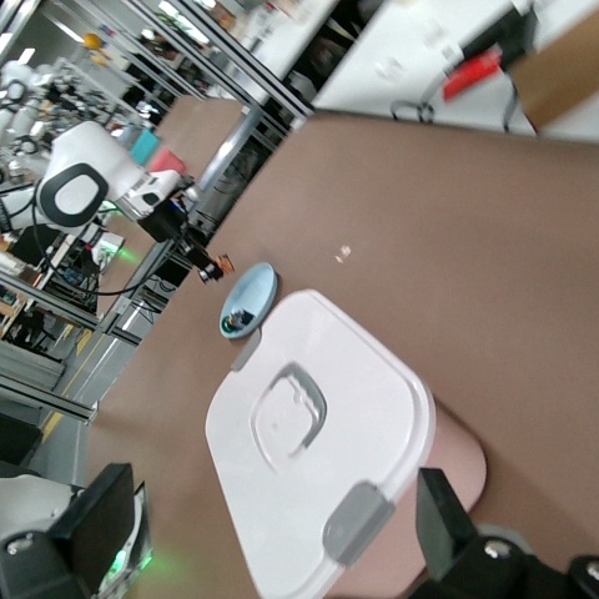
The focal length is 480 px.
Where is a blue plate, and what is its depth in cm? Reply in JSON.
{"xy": [253, 292], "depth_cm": 105.4}
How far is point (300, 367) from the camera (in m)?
0.53
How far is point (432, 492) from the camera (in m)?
0.13
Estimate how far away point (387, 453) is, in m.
0.39
